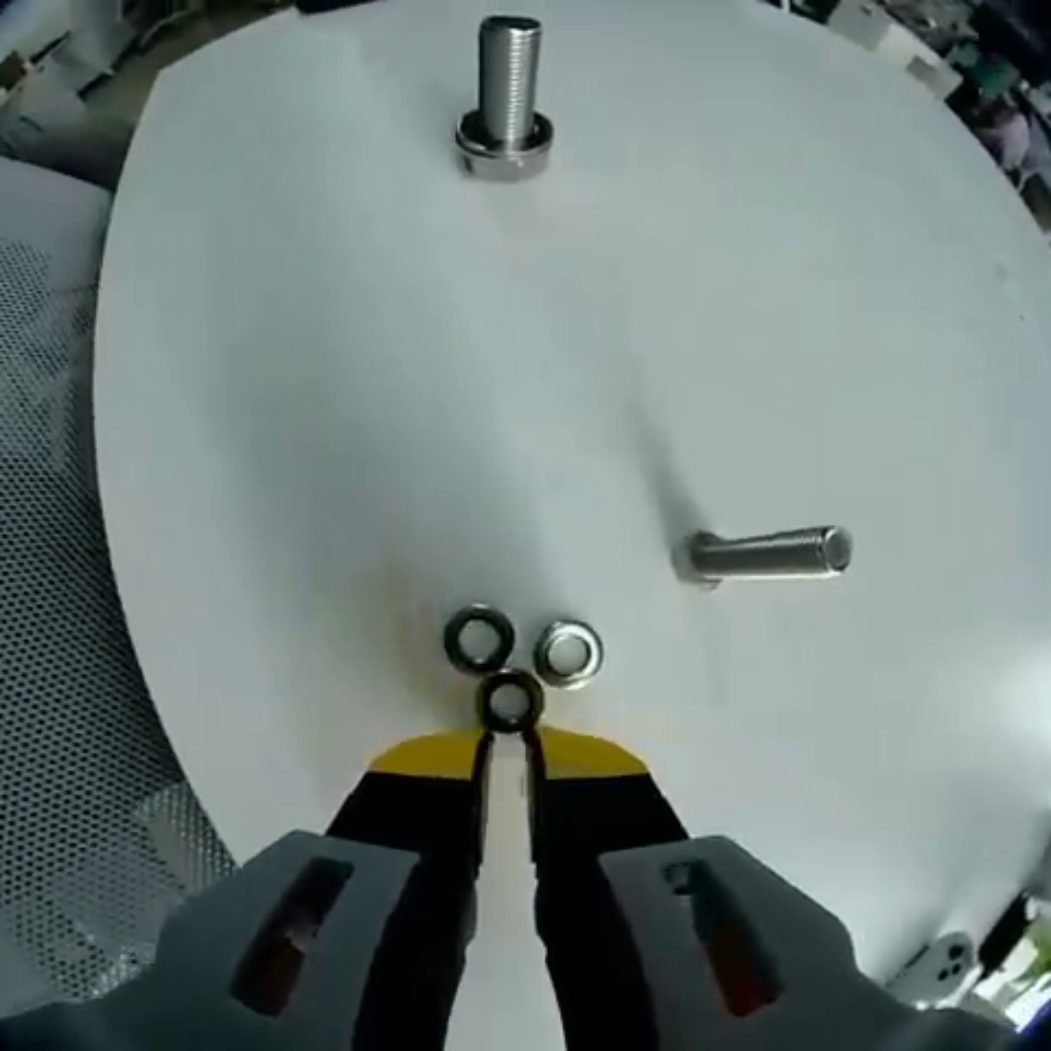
Grasp planning: width of the washer seen at x=557, y=633 (mm)?
=> 19 mm
distance camera the washer seen at x=557, y=633
Give it in mm.
=> 121 mm
